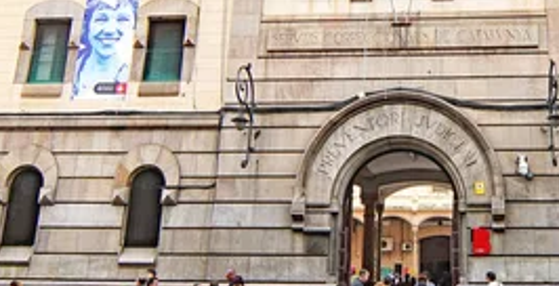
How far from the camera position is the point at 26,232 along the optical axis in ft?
65.1

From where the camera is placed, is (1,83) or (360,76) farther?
(1,83)

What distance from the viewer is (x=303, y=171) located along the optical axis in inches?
680

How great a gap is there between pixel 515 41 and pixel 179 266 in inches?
427

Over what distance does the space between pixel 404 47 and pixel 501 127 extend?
3.48 metres

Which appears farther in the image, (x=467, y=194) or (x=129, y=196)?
(x=129, y=196)

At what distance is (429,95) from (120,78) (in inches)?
356

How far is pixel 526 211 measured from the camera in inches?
617

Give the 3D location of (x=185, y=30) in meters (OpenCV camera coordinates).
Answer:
(-2.61, -3.31, 19.37)

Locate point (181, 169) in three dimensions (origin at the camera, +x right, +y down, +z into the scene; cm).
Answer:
(-257, 69, 1869)

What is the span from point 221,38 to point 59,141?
5.42 meters

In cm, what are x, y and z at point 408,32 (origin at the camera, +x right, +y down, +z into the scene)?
(362, -309, 1745)

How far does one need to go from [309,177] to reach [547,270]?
657 centimetres

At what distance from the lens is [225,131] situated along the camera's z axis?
60.2 ft

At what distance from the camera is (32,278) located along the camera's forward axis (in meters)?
19.2

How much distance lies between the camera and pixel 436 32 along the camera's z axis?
1721 cm

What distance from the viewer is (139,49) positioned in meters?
19.8

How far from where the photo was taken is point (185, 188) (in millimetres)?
18503

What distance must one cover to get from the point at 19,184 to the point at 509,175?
13819mm

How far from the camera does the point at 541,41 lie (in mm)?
16341
